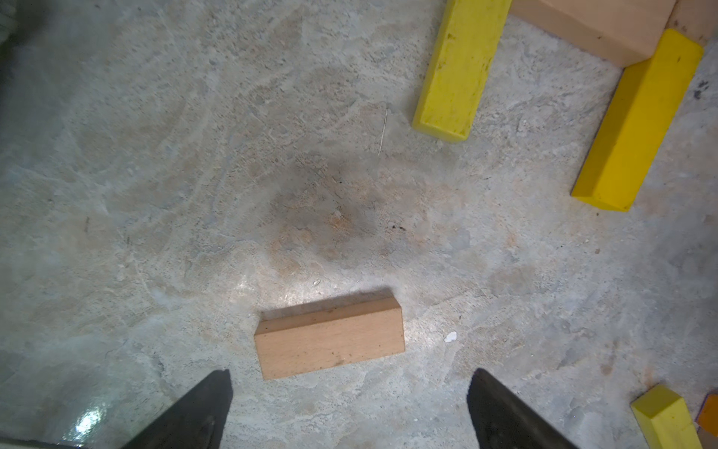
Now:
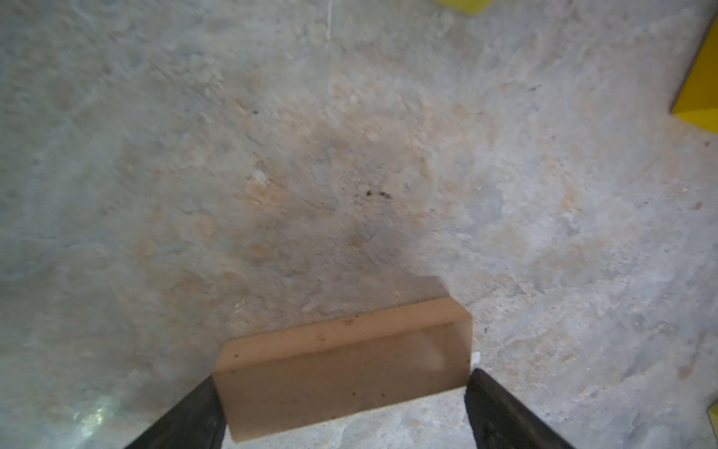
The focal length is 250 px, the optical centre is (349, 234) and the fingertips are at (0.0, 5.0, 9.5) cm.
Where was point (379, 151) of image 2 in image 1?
[401, 205]
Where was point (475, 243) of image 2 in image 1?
[453, 261]
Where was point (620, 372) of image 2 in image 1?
[556, 362]
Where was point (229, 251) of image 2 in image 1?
[316, 251]
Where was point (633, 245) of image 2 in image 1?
[556, 272]
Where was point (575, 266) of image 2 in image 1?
[517, 282]
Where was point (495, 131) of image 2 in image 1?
[465, 199]
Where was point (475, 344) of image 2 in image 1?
[453, 326]
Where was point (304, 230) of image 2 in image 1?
[357, 244]
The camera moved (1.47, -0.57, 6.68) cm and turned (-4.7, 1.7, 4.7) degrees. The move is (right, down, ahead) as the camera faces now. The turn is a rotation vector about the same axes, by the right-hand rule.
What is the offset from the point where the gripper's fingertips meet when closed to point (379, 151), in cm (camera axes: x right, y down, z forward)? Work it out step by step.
In image 1: (401, 205)
Lens distortion: small
Corrected for the turn = (401, 205) rotated by (4.7, -1.7, -4.7) degrees = (391, 180)
Parallax in y = 180 - 151 = 29 px
Pixels from centre = 180 - 234 = -54 px
Depth = (focal length * move down - pixels from centre * move ahead) / parallax = (250 * (-0.57) - (-54) * 6.68) / 29 = (-142.5 - (-360.72)) / 29 = 218.22 / 29 = 7.5 cm
Right of the camera = (x - centre x) * depth / focal length = (379 - 349) * 7.5 / 250 = 0.9 cm
Down from the camera = (y - centre y) * depth / focal length = (151 - 234) * 7.5 / 250 = -2.5 cm
From the fingertips = (right, down, depth) - fingertips = (0.9, -2.5, 7.5) - (0.0, 5.0, 9.5) = (0.9, -7.5, -2.0) cm
Would closing now pinch that exact spot? no
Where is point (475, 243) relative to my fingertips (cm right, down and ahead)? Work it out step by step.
In image 1: (453, 261)
Lens distortion: small
Corrected for the turn = (453, 261) rotated by (4.7, -1.7, -4.7) degrees = (445, 232)
Parallax in x = 445 - 475 = -30 px
Pixels from centre = 445 - 349 = 96 px
Depth = (focal length * move right - pixels from centre * move ahead) / parallax = (250 * 1.47 - 96 * 6.68) / (-30) = (367.5 - 641.28) / (-30) = -273.78 / (-30) = 9.1 cm
Right of the camera = (x - centre x) * depth / focal length = (475 - 349) * 9.1 / 250 = 4.6 cm
Down from the camera = (y - centre y) * depth / focal length = (243 - 234) * 9.1 / 250 = 0.3 cm
From the fingertips = (right, down, depth) - fingertips = (4.6, 0.3, 9.1) - (0.0, 5.0, 9.5) = (4.6, -4.7, -0.4) cm
Would closing now pinch that exact spot? no
